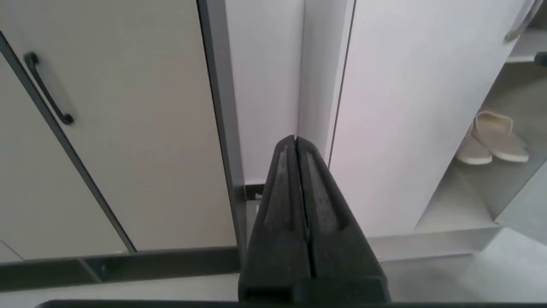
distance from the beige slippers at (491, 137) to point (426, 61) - 13.0 inches
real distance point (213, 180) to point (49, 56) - 11.0 inches
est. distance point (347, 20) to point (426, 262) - 26.5 inches
